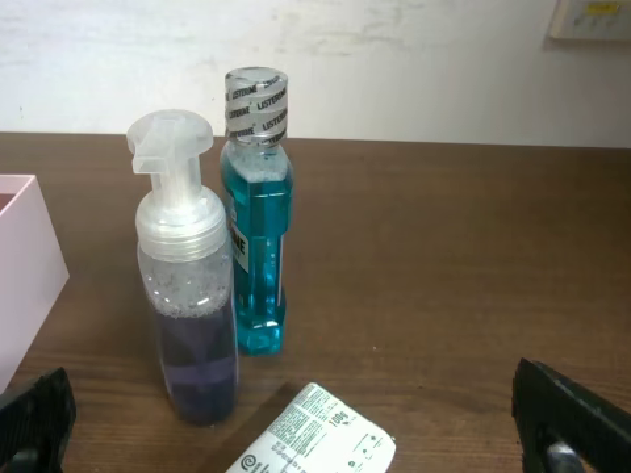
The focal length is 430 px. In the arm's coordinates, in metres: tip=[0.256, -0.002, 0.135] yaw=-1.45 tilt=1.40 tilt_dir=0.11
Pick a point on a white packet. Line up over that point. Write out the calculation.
White packet: at (320, 439)
Spot straight below the gripper: below the image
Error right in the image ≈ 0.025 m
Error up in the image ≈ 0.055 m
Image right, in the arm's axes = (cos(yaw), sin(yaw)) = (cos(-1.45), sin(-1.45)) = (0.121, -0.993)
Image up, in the arm's axes = (-sin(yaw), cos(yaw)) = (0.993, 0.121)
Move = error right × image right + error up × image up = 0.025 × (0.121, -0.993) + 0.055 × (0.993, 0.121) = (0.058, -0.018) m
Goal = tip + move = (0.256, -0.002) + (0.058, -0.018) = (0.314, -0.020) m
Distance to move = √(0.058² + (-0.018)²) = 0.061 m
Lined up before moving (within 0.02 m)? 0.061 ≥ 0.02, so no
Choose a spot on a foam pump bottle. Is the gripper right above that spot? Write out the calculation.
Foam pump bottle: at (182, 229)
Spot straight below the gripper: below the image
Error right in the image ≈ -0.040 m
Error up in the image ≈ 0.093 m
Image right, in the arm's axes = (cos(yaw), sin(yaw)) = (cos(-1.45), sin(-1.45)) = (0.121, -0.993)
Image up, in the arm's axes = (-sin(yaw), cos(yaw)) = (0.993, 0.121)
Move = error right × image right + error up × image up = -0.040 × (0.121, -0.993) + 0.093 × (0.993, 0.121) = (0.088, 0.051) m
Goal = tip + move = (0.256, -0.002) + (0.088, 0.051) = (0.344, 0.049) m
Distance to move = √(0.088² + 0.051²) = 0.102 m
Lined up (within 0.02 m)? 0.102 ≥ 0.02, so no
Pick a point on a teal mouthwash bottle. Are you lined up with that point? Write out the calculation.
Teal mouthwash bottle: at (255, 159)
Spot straight below the gripper: below the image
Error right in the image ≈ -0.010 m
Error up in the image ≈ 0.139 m
Image right, in the arm's axes = (cos(yaw), sin(yaw)) = (cos(-1.45), sin(-1.45)) = (0.121, -0.993)
Image up, in the arm's axes = (-sin(yaw), cos(yaw)) = (0.993, 0.121)
Move = error right × image right + error up × image up = -0.010 × (0.121, -0.993) + 0.139 × (0.993, 0.121) = (0.137, 0.027) m
Goal = tip + move = (0.256, -0.002) + (0.137, 0.027) = (0.393, 0.025) m
Distance to move = √(0.137² + 0.027²) = 0.140 m
Lined up (within 0.02 m)? 0.140 ≥ 0.02, so no
